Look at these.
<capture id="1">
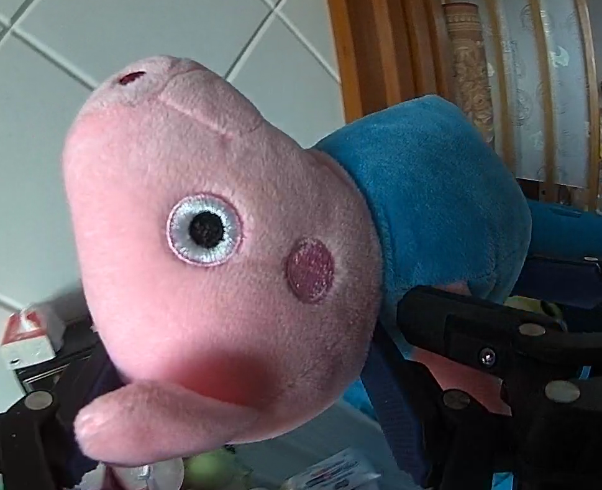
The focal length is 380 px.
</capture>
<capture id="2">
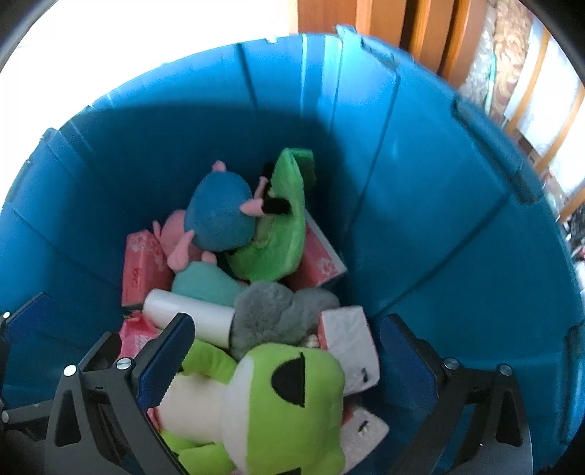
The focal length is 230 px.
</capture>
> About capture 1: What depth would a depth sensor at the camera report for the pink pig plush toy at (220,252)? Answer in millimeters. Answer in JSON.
{"value_mm": 84}
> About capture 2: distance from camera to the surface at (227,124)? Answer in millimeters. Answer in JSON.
{"value_mm": 302}
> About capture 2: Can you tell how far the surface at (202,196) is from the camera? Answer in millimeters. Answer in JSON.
{"value_mm": 319}
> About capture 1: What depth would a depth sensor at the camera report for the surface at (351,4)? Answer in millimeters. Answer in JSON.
{"value_mm": 803}
